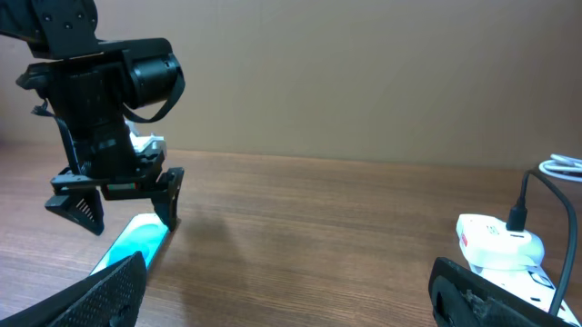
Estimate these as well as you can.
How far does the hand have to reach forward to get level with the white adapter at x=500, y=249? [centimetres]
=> 15.8 centimetres more.
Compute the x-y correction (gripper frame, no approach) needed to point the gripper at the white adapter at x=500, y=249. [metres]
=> Go 0.210 metres right and 0.128 metres down.
